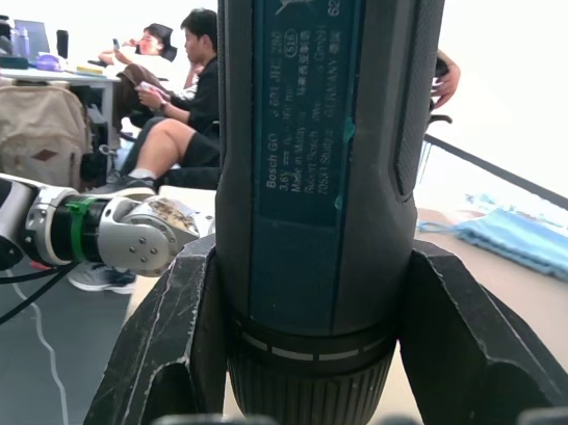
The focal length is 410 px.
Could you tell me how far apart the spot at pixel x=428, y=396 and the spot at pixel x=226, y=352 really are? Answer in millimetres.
~40 mm
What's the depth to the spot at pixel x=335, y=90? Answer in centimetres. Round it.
Close to 6 cm.
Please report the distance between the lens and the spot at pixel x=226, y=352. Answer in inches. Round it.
Close to 3 in.
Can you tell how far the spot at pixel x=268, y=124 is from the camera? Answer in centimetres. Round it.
The camera is 6 cm from the spot at pixel x=268, y=124.
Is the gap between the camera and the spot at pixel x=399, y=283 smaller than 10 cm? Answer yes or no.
yes
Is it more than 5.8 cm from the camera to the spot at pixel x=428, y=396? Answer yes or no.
yes
